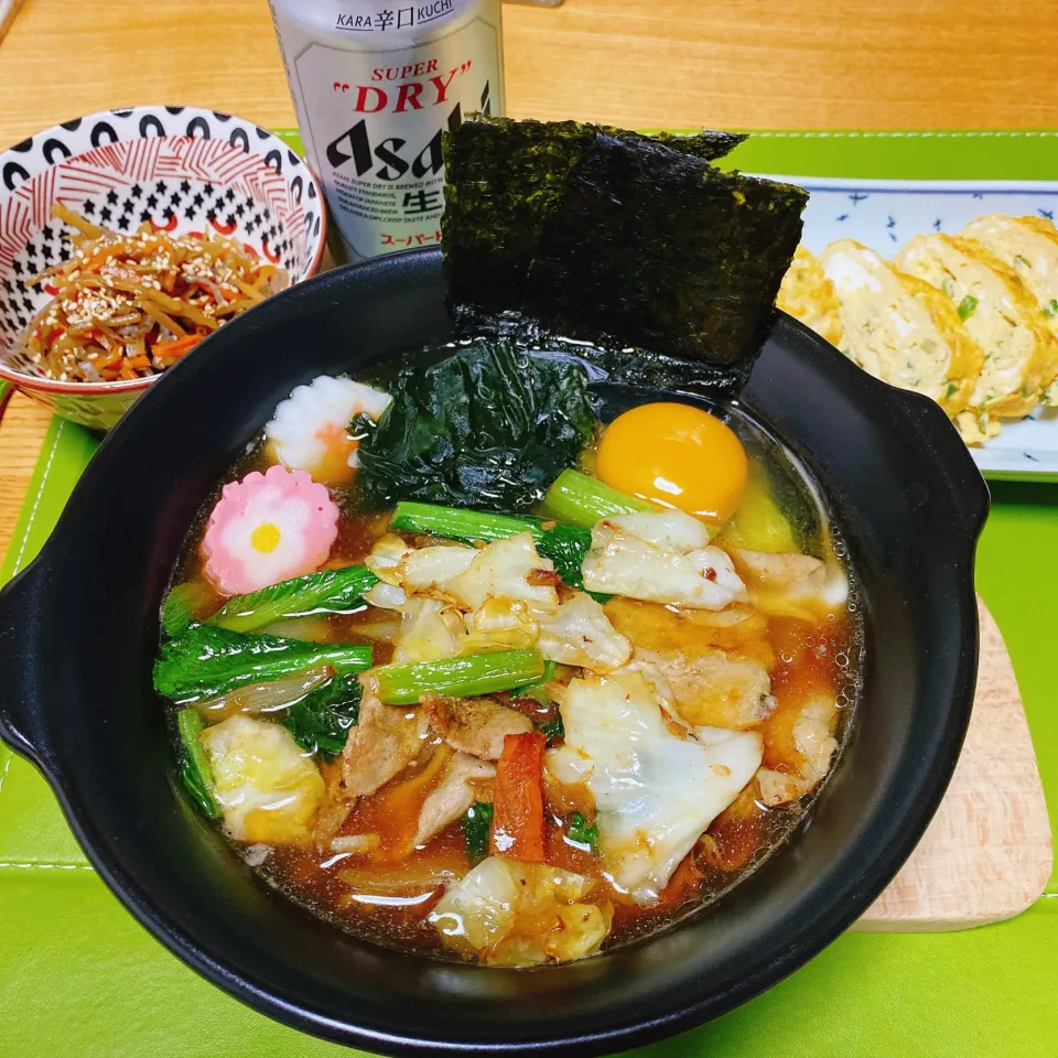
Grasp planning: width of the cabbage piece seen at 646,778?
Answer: 1.6 in
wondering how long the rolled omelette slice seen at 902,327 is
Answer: 2.3 in
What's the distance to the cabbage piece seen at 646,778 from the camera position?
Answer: 9.3 in
